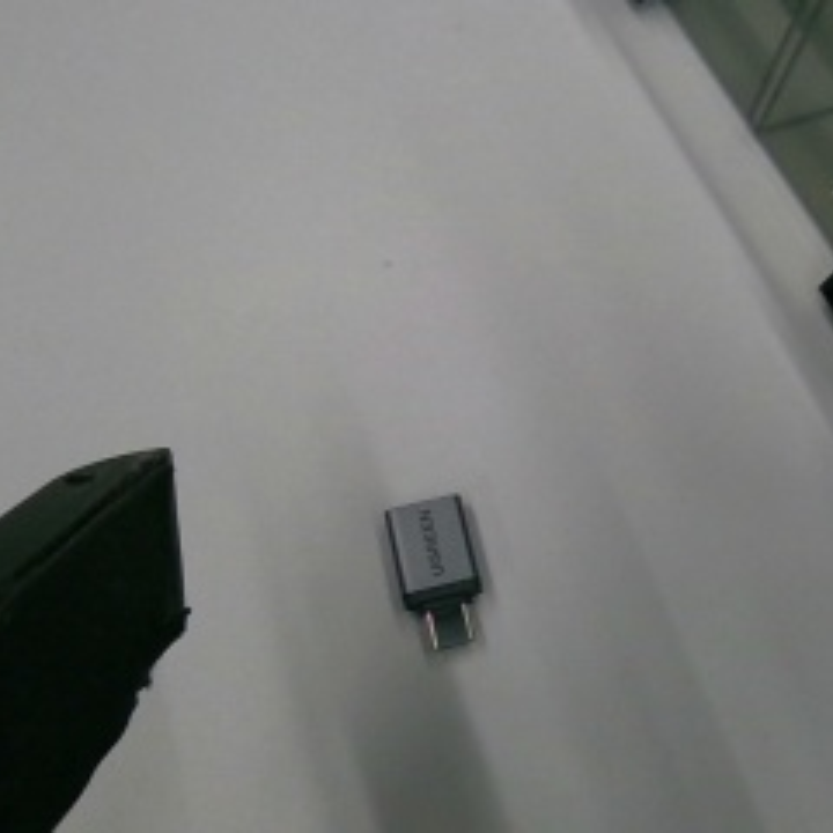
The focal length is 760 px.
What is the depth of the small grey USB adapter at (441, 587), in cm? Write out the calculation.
True size ≈ 2.7 cm
Endpoints: (422, 501), (454, 647)
Apparent size = √((454 - 422)² + (647 - 501)²) = 149 px
Depth = focal length · true size / apparent size = 760 · 2.7 / 149 = 13.8 cm
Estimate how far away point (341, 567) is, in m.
0.142
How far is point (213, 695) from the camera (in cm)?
13.3
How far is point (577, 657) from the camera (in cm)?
13.6
